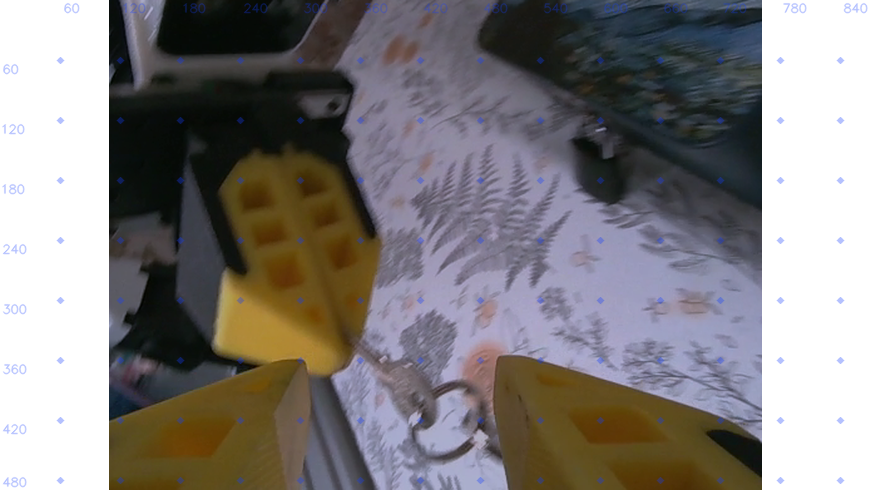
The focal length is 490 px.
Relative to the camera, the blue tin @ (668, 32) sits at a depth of 18.9 centimeters.
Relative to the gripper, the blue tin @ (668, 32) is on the right.
